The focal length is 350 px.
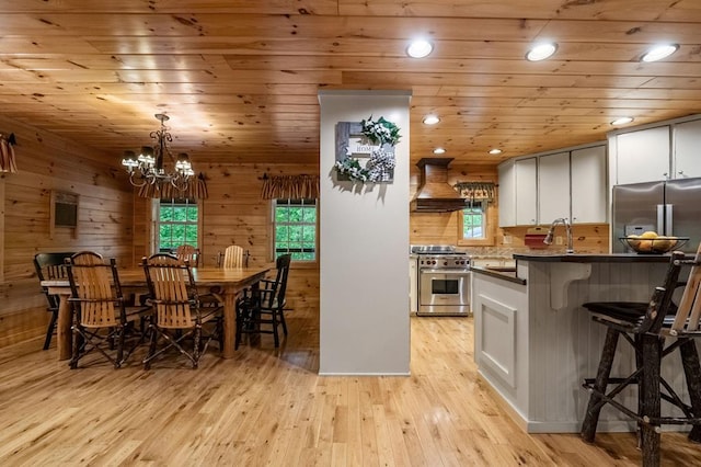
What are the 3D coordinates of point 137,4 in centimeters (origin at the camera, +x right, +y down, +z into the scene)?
(-111, -119, 184)

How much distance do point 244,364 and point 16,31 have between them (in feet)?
9.05

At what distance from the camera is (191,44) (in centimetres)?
221

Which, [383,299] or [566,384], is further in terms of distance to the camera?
[383,299]

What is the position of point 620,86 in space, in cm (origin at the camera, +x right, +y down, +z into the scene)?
(214, -117, 280)

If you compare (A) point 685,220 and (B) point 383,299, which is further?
(A) point 685,220

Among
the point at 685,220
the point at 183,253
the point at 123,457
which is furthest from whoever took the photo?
the point at 183,253

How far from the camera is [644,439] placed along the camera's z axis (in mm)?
1633

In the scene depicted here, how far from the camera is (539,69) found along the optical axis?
254 centimetres

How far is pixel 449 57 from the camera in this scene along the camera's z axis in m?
2.38

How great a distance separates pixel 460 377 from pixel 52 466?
2584mm

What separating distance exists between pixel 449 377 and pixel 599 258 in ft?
4.89

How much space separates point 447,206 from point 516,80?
2.75 metres

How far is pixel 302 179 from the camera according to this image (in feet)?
18.1

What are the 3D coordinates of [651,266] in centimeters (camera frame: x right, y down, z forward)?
(173, 19, 203)

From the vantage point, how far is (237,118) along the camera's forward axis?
3.65 meters

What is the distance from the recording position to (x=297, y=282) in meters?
5.58

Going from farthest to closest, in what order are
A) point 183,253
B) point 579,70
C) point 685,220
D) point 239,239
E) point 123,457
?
1. point 239,239
2. point 183,253
3. point 685,220
4. point 579,70
5. point 123,457

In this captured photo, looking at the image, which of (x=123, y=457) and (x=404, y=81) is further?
(x=404, y=81)

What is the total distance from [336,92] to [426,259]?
3011 mm

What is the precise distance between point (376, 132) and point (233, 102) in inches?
54.3

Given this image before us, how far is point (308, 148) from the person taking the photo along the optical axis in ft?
15.8

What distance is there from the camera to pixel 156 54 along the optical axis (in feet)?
7.64
